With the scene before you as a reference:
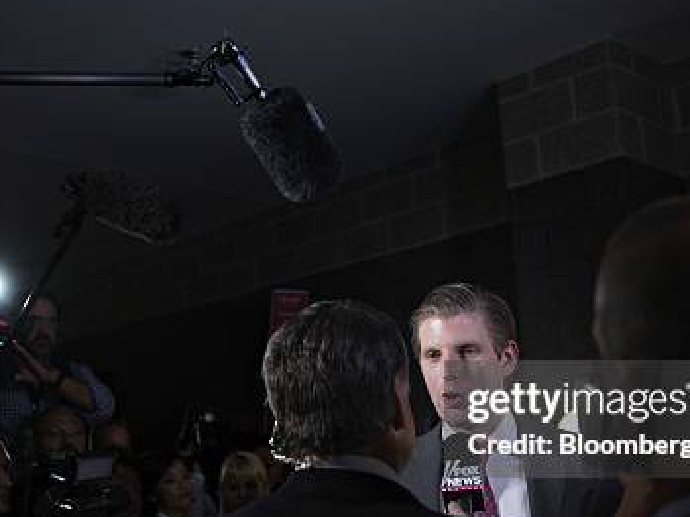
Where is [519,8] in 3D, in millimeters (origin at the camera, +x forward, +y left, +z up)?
(3370, -558, 796)

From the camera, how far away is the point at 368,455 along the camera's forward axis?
3.80 feet

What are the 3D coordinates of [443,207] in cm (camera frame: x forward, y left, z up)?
(449, -42, 22)

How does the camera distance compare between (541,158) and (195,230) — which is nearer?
(541,158)

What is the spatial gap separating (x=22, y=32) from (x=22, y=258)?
2.92 meters

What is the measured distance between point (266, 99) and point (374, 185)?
9.16 ft

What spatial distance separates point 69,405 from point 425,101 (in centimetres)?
175

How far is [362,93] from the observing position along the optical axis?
3.97 m

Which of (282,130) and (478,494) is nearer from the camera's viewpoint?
(478,494)

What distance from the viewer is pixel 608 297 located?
641 millimetres

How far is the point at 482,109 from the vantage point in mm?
4126

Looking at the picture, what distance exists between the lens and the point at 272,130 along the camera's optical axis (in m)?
2.04

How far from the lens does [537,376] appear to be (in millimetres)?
2312

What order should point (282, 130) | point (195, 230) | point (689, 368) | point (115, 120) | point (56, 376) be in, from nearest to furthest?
point (689, 368) → point (282, 130) → point (56, 376) → point (115, 120) → point (195, 230)

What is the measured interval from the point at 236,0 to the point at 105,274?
10.8 ft

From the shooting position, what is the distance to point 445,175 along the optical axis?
4506 millimetres

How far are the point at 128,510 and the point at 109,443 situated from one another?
1.06m

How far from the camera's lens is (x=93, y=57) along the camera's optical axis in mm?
3572

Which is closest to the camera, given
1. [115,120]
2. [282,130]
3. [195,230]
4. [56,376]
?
[282,130]

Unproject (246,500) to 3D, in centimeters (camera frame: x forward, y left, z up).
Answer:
(352, 33, -82)

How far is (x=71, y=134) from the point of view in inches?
169

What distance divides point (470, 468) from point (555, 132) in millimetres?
2128

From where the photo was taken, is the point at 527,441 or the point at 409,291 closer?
the point at 527,441
